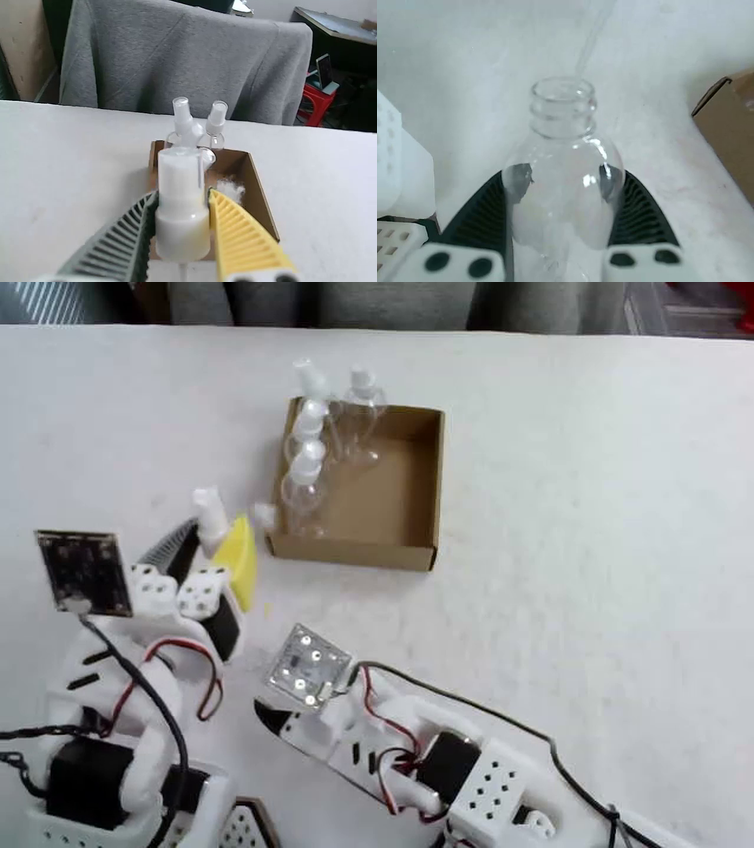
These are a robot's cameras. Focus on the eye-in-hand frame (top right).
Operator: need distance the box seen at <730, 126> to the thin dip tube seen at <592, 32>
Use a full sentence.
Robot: The 3D distance between the box seen at <730, 126> and the thin dip tube seen at <592, 32> comes to 15.7 cm.
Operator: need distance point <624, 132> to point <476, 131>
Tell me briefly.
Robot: The 3D distance between point <624, 132> and point <476, 131> comes to 12.0 cm.
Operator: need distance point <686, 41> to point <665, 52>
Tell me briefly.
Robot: The 3D distance between point <686, 41> and point <665, 52> comes to 3.0 cm.
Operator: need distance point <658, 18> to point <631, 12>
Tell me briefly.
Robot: The 3D distance between point <658, 18> and point <631, 12> comes to 3.0 cm.
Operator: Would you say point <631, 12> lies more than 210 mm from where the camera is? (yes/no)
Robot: yes
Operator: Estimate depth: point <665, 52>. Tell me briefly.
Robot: Along the camera's viewing axis, point <665, 52> is 26.5 cm out.
